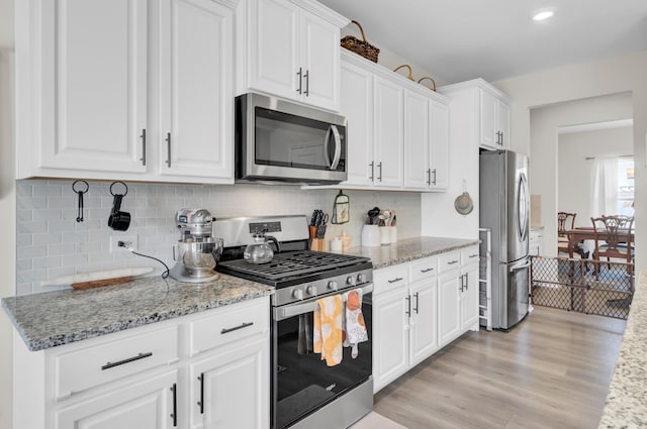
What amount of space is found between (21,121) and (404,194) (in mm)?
3118

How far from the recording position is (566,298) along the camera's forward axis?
4.64 m

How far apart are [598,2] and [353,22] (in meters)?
1.78

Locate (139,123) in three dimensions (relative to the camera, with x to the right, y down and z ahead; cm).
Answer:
(-76, -37, 158)

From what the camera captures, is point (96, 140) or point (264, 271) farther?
point (264, 271)

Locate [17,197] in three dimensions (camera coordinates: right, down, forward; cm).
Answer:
(-124, -7, 156)

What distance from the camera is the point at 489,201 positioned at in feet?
12.2

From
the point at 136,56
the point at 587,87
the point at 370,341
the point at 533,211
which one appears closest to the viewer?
the point at 136,56

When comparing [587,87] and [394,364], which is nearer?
[394,364]

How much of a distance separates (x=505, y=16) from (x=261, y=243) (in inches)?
102

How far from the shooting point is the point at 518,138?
4402 mm

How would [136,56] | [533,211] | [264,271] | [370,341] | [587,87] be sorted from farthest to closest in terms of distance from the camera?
1. [533,211]
2. [587,87]
3. [370,341]
4. [264,271]
5. [136,56]

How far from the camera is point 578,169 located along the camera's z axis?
27.1ft

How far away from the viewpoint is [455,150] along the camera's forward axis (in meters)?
3.82

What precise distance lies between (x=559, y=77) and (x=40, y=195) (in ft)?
15.7

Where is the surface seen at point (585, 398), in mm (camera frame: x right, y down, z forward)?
(1666, 1168, 2443)

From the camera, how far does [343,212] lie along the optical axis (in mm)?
3043

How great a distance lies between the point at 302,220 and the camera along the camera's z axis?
2674 mm

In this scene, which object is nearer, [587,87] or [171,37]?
[171,37]

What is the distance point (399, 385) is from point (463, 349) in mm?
893

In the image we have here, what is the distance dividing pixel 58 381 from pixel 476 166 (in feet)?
11.6

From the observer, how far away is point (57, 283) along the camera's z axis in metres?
1.59

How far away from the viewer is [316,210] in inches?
109
